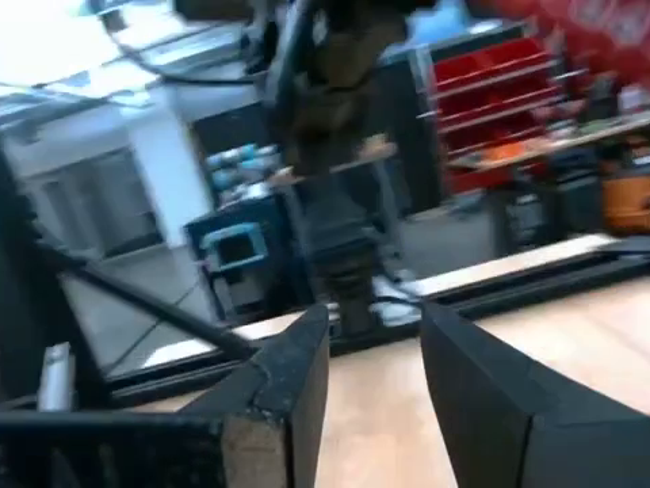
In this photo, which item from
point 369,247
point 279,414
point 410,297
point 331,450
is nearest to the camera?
point 279,414

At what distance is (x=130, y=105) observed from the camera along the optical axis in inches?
184.21

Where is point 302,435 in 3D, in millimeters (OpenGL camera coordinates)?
(-3, -30, -67)

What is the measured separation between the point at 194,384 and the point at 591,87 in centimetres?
341.3

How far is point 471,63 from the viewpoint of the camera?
3.37m

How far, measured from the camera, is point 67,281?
21.38 inches

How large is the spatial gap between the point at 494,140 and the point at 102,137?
3.94 m

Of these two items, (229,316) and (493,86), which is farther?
(493,86)

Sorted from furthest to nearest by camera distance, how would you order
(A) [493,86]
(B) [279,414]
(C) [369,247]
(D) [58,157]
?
(D) [58,157]
(A) [493,86]
(C) [369,247]
(B) [279,414]

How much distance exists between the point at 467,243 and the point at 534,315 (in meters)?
2.81

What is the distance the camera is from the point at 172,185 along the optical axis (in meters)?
4.85

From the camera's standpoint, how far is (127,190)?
4.78 m

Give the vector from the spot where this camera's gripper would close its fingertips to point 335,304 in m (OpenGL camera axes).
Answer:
(0.001, -0.055, -0.430)

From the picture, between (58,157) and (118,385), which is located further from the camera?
(58,157)

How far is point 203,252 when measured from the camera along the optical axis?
258.3cm

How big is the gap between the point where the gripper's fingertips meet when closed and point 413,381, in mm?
360

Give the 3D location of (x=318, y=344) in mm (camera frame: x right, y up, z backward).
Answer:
(-1, -19, -81)

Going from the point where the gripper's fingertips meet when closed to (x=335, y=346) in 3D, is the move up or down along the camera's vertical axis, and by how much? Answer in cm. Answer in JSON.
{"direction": "down", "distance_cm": 10.5}

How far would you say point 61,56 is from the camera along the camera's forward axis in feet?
14.16

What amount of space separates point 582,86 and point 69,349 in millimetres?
3611

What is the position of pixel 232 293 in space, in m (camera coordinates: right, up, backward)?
(-0.571, -0.306, -2.705)

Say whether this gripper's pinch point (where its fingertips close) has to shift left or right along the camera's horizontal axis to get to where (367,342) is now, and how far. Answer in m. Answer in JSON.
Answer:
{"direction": "right", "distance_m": 0.040}

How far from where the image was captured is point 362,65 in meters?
0.23

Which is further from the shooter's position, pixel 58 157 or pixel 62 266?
pixel 58 157

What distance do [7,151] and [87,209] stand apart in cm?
481.4

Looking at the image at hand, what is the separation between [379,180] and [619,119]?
1649 mm

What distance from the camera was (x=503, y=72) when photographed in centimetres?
331.8
